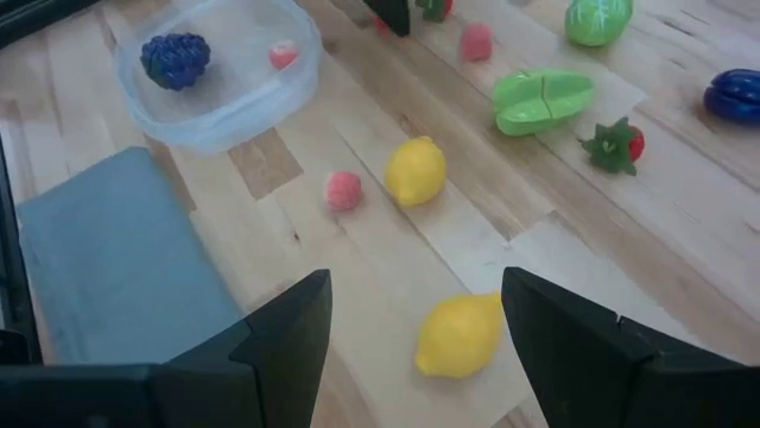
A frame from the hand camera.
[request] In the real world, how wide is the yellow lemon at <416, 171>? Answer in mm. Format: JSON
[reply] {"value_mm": 45}
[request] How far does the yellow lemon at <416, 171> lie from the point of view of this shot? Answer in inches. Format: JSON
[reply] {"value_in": 10.4}
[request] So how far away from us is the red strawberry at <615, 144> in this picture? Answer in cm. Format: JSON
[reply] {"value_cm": 26.3}
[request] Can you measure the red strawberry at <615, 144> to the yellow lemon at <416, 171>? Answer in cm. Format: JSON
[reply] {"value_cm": 13.8}
